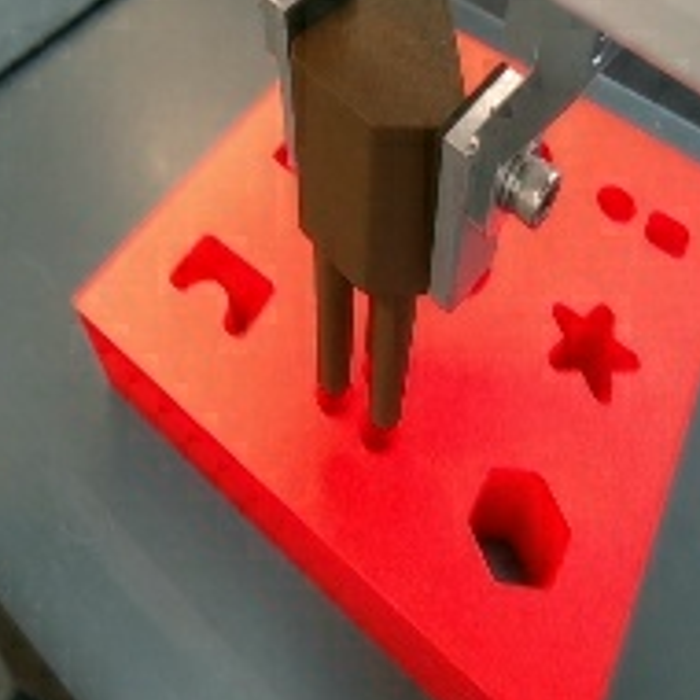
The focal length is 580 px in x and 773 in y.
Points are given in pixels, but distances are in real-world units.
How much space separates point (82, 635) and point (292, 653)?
3.32 inches

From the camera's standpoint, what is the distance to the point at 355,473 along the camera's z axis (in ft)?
0.688

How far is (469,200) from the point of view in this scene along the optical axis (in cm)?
11.1

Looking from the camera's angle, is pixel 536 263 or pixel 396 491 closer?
pixel 396 491

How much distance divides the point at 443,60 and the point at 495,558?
17.1 centimetres

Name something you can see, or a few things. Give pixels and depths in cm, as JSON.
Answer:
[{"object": "hexagon", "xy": [517, 525], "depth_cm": 23.2}]

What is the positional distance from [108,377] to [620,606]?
0.228 m

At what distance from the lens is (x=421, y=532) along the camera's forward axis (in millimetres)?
201

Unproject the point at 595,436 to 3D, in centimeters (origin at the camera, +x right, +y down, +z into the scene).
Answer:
(9.3, 2.5, 21.8)

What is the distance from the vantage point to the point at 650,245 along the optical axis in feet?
0.852

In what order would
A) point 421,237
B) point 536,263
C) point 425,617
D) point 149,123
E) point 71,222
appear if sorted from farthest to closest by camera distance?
point 149,123 → point 71,222 → point 536,263 → point 425,617 → point 421,237

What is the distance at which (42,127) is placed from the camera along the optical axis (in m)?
0.352

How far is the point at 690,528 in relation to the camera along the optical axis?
256 mm

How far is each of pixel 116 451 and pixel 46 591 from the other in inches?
2.01

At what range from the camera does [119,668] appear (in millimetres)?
227

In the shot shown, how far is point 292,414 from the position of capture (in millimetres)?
219

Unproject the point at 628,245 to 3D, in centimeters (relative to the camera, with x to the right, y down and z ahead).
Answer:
(12.7, -3.6, 25.9)

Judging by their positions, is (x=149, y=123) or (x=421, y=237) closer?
(x=421, y=237)
